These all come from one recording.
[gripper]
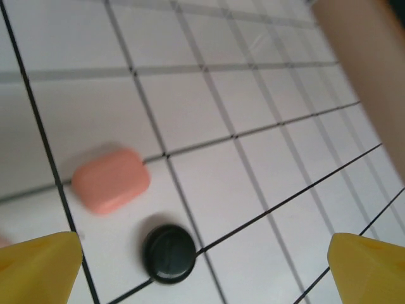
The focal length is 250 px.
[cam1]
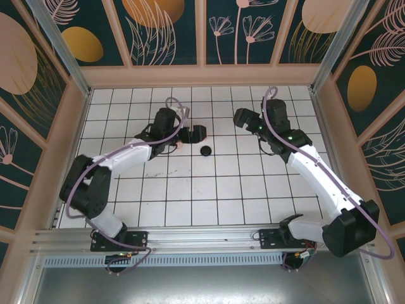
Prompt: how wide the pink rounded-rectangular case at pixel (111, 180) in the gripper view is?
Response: 58 mm

